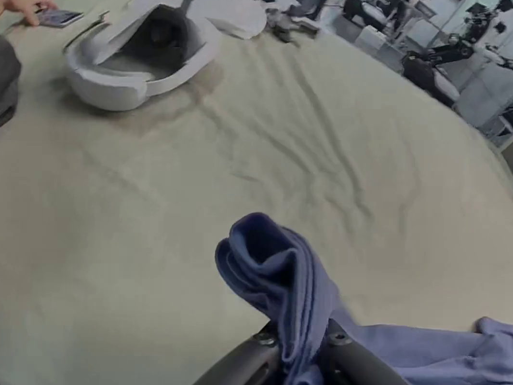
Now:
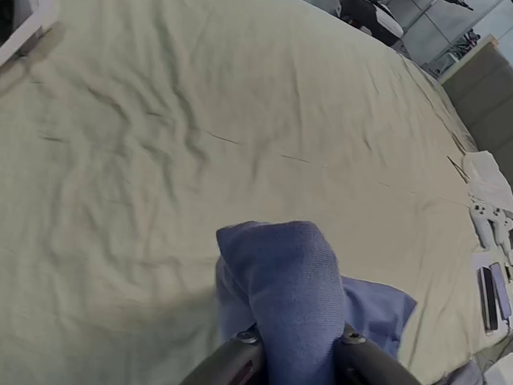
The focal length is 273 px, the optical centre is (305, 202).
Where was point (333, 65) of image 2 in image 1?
[430, 138]
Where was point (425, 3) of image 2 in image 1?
[478, 66]
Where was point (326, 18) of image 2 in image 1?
[409, 86]
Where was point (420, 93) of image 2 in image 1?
[488, 162]
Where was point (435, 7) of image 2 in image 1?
[487, 71]
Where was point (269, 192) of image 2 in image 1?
[412, 246]
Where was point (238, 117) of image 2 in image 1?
[383, 182]
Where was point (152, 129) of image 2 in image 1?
[328, 184]
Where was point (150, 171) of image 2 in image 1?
[335, 220]
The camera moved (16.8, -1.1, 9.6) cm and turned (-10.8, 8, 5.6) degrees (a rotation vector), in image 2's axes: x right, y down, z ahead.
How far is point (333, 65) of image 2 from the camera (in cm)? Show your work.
In image 1: (430, 138)
Lens distortion: too large to triangulate
Depth ≈ 64.8 cm
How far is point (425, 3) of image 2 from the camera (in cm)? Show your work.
In image 1: (478, 66)
Lens distortion: too large to triangulate
Depth ≈ 271.1 cm
